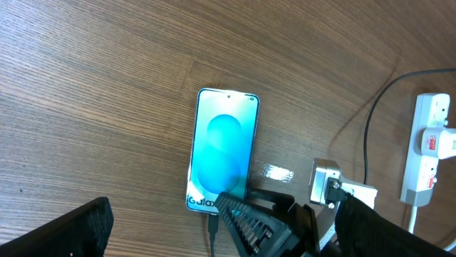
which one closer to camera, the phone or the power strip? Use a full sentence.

Between the phone and the power strip, the one closer to the camera is the phone.

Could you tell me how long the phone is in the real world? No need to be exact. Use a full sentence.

Measured along its longest side, the phone is about 15 centimetres.

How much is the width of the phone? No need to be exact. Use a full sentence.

The width of the phone is 7 centimetres.

